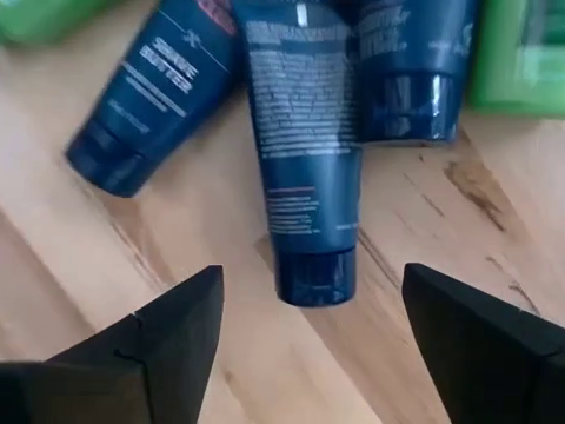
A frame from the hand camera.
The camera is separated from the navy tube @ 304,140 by 4 inches.
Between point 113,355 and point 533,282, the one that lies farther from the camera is point 533,282.
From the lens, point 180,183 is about 6 inches away.
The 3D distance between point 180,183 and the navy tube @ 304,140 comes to 2 inches.
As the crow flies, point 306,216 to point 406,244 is 2 inches.
